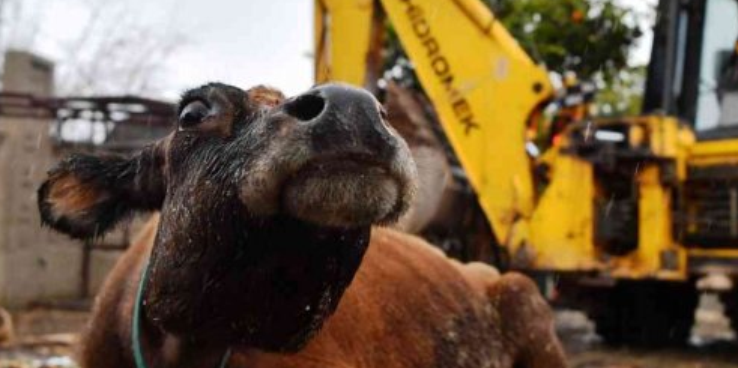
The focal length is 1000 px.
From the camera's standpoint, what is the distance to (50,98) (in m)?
12.1

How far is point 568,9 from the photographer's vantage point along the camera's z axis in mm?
11858

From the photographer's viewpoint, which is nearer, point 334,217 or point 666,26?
point 334,217

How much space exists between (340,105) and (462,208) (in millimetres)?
6572

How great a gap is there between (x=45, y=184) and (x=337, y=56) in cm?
572

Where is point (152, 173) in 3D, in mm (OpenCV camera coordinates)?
(-574, -28, 2708)

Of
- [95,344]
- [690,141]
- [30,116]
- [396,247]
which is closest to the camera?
[95,344]

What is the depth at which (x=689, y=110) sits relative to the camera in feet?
26.3

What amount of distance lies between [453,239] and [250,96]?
20.7ft

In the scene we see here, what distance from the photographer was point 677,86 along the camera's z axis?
813 cm

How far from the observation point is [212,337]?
2.45m

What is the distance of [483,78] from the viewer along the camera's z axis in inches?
304

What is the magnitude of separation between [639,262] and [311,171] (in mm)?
5863

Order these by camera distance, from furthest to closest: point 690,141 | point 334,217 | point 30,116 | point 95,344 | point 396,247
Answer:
point 30,116, point 690,141, point 396,247, point 95,344, point 334,217

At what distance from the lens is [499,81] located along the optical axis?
765 centimetres

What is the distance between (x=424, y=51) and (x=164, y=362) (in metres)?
5.67

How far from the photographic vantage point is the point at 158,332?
107 inches

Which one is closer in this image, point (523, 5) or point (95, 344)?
point (95, 344)

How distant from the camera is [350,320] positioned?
10.6ft

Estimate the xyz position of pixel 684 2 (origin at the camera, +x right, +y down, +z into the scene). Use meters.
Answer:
(2.65, -1.53, 8.26)

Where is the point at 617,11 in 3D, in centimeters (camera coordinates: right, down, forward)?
(300, -209, 1195)

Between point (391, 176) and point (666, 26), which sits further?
point (666, 26)

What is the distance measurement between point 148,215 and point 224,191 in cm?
80
